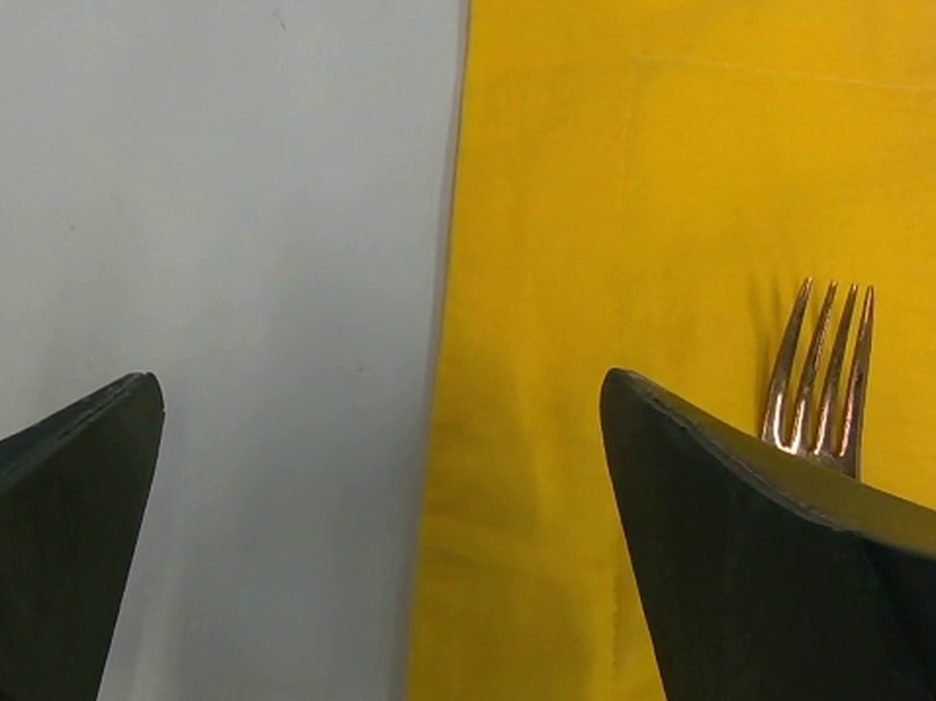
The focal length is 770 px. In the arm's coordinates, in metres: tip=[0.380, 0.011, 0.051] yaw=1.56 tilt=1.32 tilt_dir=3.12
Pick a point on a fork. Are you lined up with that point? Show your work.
Fork: pixel (815, 431)
Where the gripper would land, going straight down: (373, 439)
Gap right in the picture ≈ 0.104 m
Gap up in the picture ≈ 0.001 m
Picture right, in the arm's axes = (cos(yaw), sin(yaw)) = (cos(1.56), sin(1.56)) = (0.011, 1.000)
Picture up, in the arm's axes = (-sin(yaw), cos(yaw)) = (-1.000, 0.011)
Move = gap right × picture right + gap up × picture up = 0.104 × (0.011, 1.000) + 0.001 × (-1.000, 0.011) = (0.000, 0.104) m
Goal = tip + move = (0.380, 0.011) + (0.000, 0.104) = (0.380, 0.115) m
Distance to move = √(0.000² + 0.104²) = 0.104 m
Lined up (within 0.02 m)? 0.104 ≥ 0.02, so no
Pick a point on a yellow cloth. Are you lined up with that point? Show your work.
Yellow cloth: pixel (676, 157)
Where the gripper would land, going straight down: (373, 439)
Gap right in the picture ≈ 0.083 m
Gap up in the picture ≈ 0.078 m
Picture right, in the arm's axes = (cos(yaw), sin(yaw)) = (cos(1.56), sin(1.56)) = (0.011, 1.000)
Picture up, in the arm's axes = (-sin(yaw), cos(yaw)) = (-1.000, 0.011)
Move = gap right × picture right + gap up × picture up = 0.083 × (0.011, 1.000) + 0.078 × (-1.000, 0.011) = (-0.077, 0.084) m
Goal = tip + move = (0.380, 0.011) + (-0.077, 0.084) = (0.303, 0.095) m
Distance to move = √((-0.077)² + 0.084²) = 0.114 m
Lined up (within 0.02 m)? 0.114 ≥ 0.02, so no
